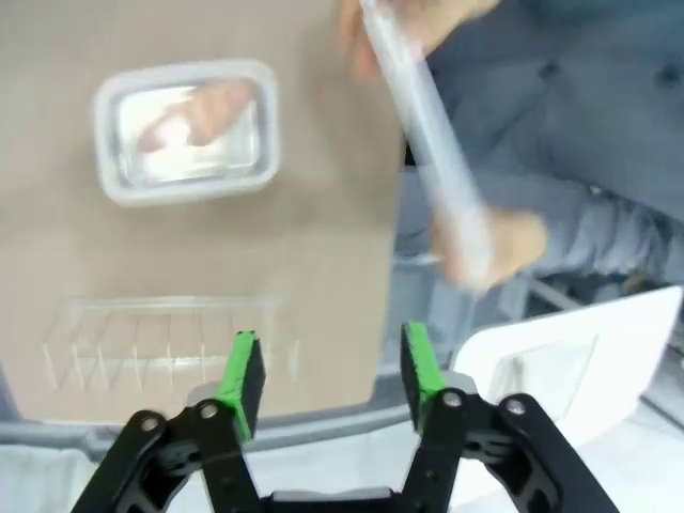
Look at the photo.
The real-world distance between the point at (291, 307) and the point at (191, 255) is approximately 14.8 centimeters.
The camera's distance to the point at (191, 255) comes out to 45.1 centimeters.
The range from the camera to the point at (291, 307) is 51.4 centimeters.
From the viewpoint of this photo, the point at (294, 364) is 54.2 centimeters away.
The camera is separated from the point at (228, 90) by 36.1 centimeters.
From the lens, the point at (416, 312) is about 170.1 centimeters away.
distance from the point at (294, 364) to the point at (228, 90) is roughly 37.4 centimeters
